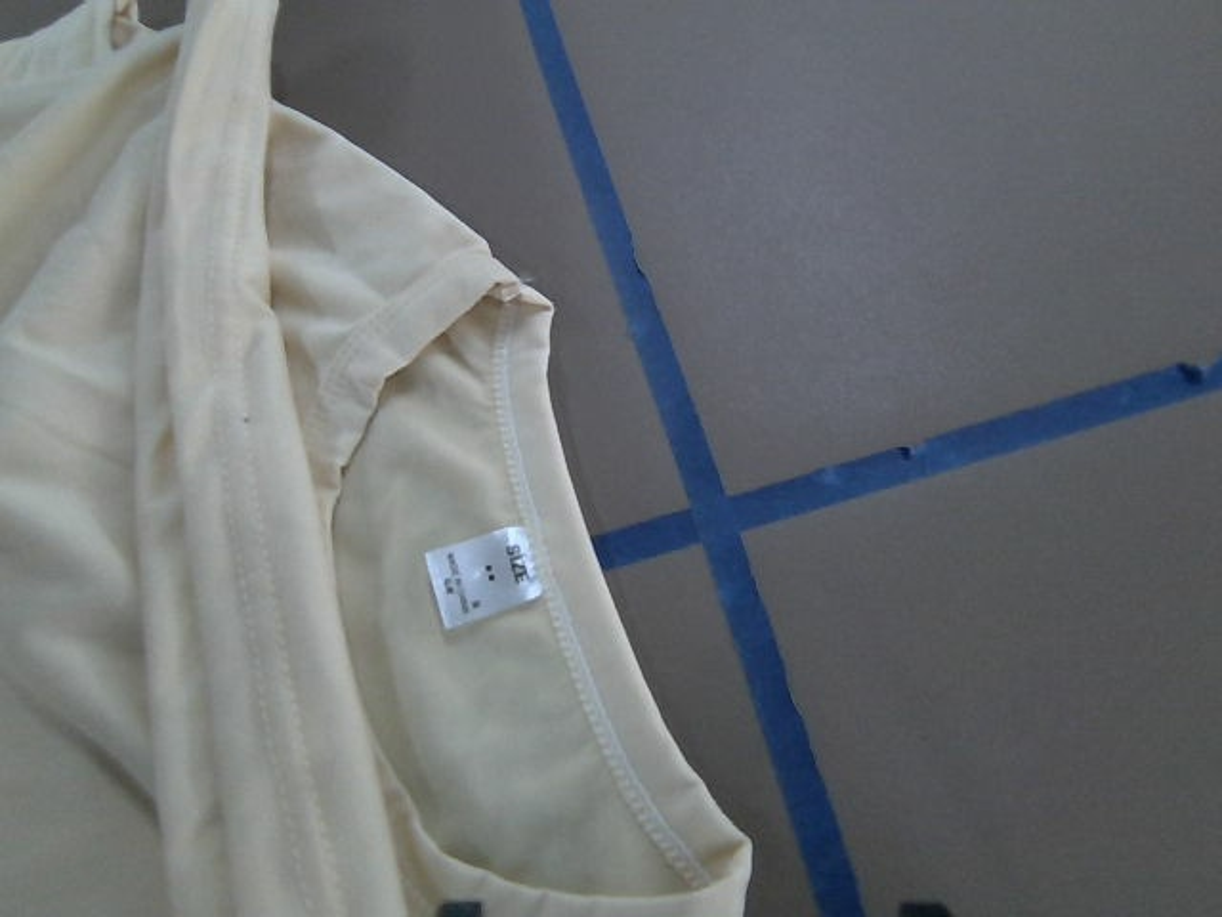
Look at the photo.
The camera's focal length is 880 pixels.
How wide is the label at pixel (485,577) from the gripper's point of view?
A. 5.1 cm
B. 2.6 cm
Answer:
B
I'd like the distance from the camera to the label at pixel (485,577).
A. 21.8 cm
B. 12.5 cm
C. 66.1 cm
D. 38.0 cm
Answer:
A
